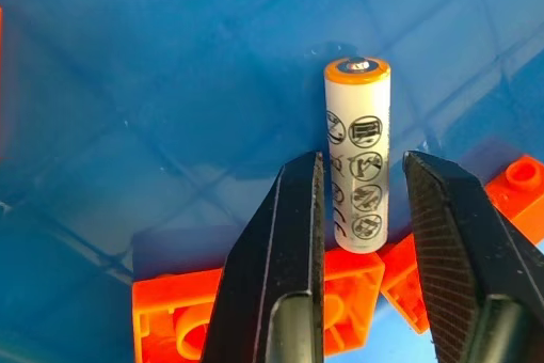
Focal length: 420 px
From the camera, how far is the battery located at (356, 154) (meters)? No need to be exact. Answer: 0.09
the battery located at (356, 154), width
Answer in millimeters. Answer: 13
